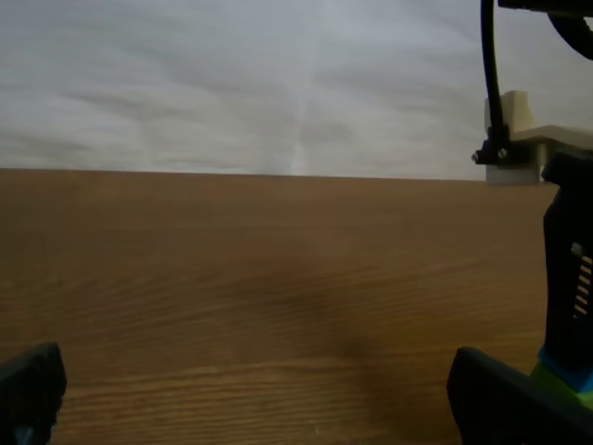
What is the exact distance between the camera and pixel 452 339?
0.401 m

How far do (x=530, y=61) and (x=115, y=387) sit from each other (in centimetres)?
79.6

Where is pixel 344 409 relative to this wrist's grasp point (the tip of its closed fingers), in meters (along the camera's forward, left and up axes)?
(0.209, -0.046, -0.104)

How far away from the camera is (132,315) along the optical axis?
1.117 ft

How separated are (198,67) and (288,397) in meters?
0.452

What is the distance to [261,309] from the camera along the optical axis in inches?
15.04

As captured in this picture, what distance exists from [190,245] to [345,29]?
0.392 metres

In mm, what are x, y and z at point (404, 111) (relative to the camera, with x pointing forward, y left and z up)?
(699, -180, 187)

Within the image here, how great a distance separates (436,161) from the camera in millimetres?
777

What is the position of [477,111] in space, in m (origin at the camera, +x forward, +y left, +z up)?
(0.747, -0.318, 0.196)

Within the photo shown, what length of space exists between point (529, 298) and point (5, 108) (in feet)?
2.294

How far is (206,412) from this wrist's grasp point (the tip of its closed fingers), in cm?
21.3

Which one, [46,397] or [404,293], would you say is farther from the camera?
[404,293]

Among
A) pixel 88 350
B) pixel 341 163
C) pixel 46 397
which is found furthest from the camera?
pixel 341 163

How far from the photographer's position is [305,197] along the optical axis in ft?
2.061

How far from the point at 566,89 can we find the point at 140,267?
80.5 cm

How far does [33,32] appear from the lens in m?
0.465

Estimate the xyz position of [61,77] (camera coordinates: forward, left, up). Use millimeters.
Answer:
(500, 313, 194)

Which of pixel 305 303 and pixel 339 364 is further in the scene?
pixel 305 303

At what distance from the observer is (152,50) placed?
523 mm

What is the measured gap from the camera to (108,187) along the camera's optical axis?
1.754 feet

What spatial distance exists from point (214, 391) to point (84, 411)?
0.296ft

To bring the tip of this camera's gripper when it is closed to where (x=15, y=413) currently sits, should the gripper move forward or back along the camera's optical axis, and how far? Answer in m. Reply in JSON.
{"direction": "back", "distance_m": 0.020}

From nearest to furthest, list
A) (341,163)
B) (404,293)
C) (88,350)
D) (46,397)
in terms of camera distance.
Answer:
1. (46,397)
2. (88,350)
3. (404,293)
4. (341,163)

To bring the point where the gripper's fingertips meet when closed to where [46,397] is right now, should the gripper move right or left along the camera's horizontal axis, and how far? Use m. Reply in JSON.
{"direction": "left", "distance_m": 0.047}

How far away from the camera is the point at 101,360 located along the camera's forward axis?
11.57 inches

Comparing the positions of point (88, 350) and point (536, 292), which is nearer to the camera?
point (88, 350)
